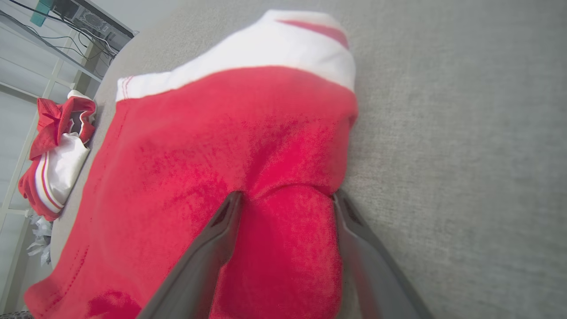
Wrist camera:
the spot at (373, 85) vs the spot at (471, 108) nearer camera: spot at (471, 108)
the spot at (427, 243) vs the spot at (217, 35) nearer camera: spot at (427, 243)
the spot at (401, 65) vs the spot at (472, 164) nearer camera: spot at (472, 164)
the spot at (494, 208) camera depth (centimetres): 6.4
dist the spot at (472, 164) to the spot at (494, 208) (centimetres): 1.5
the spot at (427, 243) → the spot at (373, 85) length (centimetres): 6.7
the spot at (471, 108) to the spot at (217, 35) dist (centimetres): 18.8
